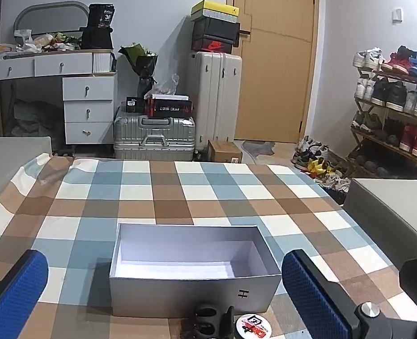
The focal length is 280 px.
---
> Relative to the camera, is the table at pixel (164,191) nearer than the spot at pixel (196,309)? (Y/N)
N
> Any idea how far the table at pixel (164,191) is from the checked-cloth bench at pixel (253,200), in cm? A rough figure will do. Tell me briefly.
Best guess: 18 cm.
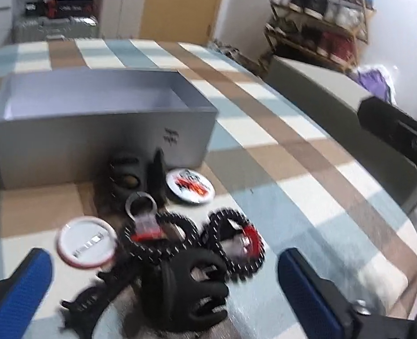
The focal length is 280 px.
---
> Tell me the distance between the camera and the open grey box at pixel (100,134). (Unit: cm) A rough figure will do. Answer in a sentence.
The open grey box at pixel (100,134) sits about 19 cm away.
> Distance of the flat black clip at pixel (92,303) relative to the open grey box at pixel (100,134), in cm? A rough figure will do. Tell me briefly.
~12 cm
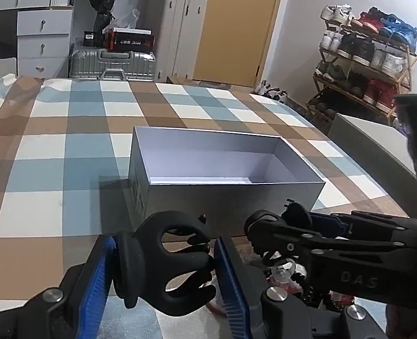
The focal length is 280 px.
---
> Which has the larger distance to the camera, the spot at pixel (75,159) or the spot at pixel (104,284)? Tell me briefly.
I think the spot at pixel (75,159).
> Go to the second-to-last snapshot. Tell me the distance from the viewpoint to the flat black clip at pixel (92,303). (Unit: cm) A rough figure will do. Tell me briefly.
It's 13 cm away.
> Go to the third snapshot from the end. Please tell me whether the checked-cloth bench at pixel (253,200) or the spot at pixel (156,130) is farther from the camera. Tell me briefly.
The spot at pixel (156,130) is the more distant one.
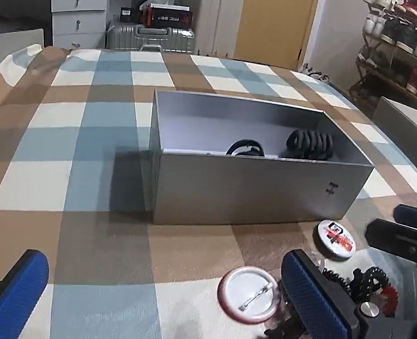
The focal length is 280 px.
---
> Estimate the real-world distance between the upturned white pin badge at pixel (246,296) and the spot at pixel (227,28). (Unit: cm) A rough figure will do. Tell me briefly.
About 170 cm, straight-line.
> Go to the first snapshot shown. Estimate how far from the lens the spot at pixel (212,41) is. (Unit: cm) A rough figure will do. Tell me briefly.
The depth is 172 cm.
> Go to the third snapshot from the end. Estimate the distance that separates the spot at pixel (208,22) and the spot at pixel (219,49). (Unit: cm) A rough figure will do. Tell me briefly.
That's roughly 49 cm.
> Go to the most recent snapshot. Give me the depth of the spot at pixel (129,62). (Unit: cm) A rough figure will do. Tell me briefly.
Close to 47 cm.
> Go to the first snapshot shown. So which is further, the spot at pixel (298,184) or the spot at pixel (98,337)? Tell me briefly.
Looks like the spot at pixel (298,184).
